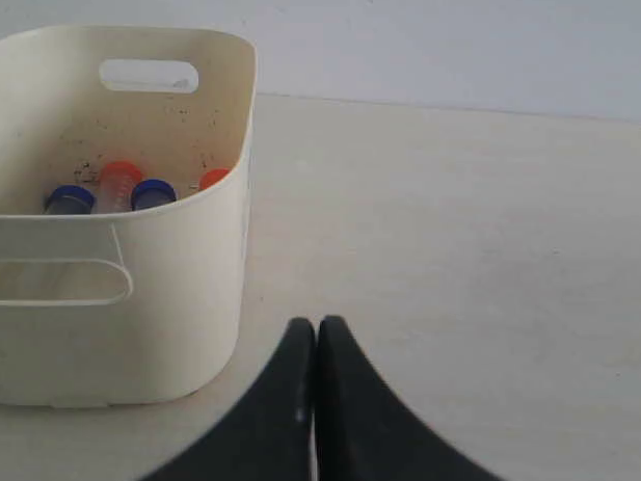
The distance from the camera to the surface at (x=341, y=111) is 62.2 centimetres.
The actual distance between the surface at (x=235, y=310) and the surface at (x=97, y=422) is close to 9.4 centimetres.
The distance between the lens and the surface at (x=97, y=422) is 28.7 centimetres.
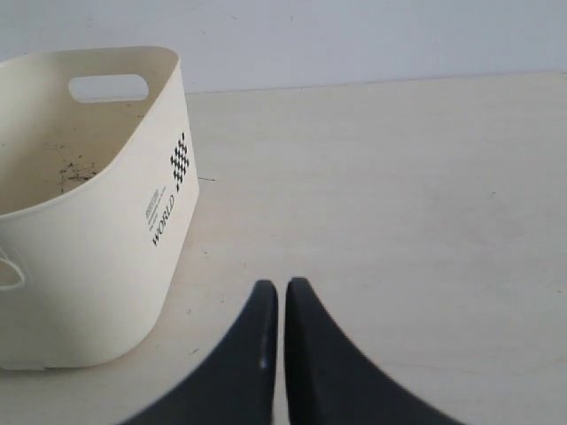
The distance from the camera to the surface at (x=473, y=80) is 63.7 centimetres.
The actual distance between the surface at (x=473, y=80) and the surface at (x=485, y=67) is close to 2.5 centimetres.
The distance between the lens and the surface at (x=471, y=245) is 36.5 centimetres.
